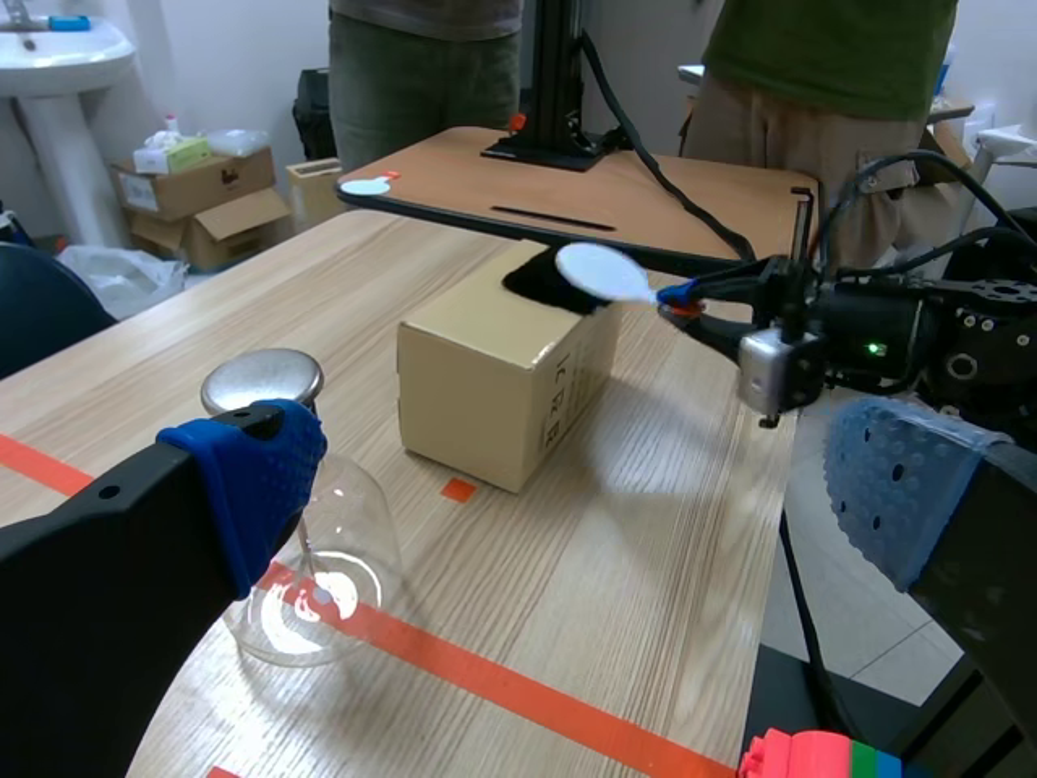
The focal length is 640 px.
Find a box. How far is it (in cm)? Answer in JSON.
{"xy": [498, 368], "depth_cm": 39.0}
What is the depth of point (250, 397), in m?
0.259
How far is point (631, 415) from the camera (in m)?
0.520
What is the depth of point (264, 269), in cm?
70.3
